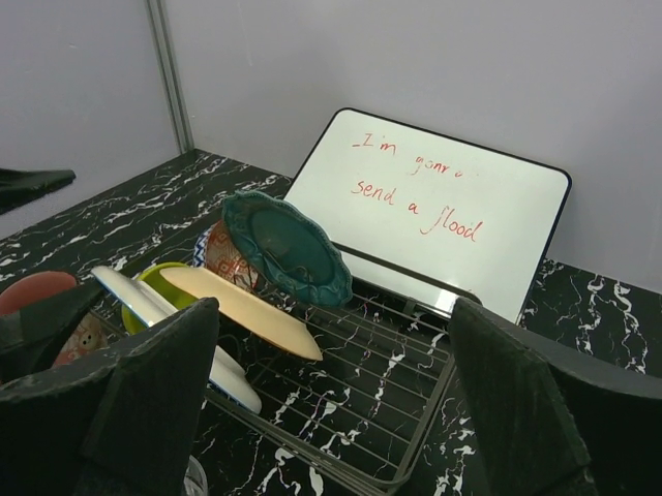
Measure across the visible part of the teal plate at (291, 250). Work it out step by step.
Physical size ≈ 19.6 cm
Edges: (234, 194), (343, 303)
Size in pixels = √((343 - 234)² + (303 - 194)²) = 154 px
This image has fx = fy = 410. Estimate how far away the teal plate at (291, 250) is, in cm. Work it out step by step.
Depth = focal length × physical size / size in pixels = 410 × 19.6 / 154 = 52.2 cm
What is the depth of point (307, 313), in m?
0.601
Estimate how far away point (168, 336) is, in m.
0.105
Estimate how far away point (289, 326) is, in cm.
40.2
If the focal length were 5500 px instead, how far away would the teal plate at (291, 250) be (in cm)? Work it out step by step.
Depth = focal length × physical size / size in pixels = 5500 × 19.6 / 154 = 700.0 cm
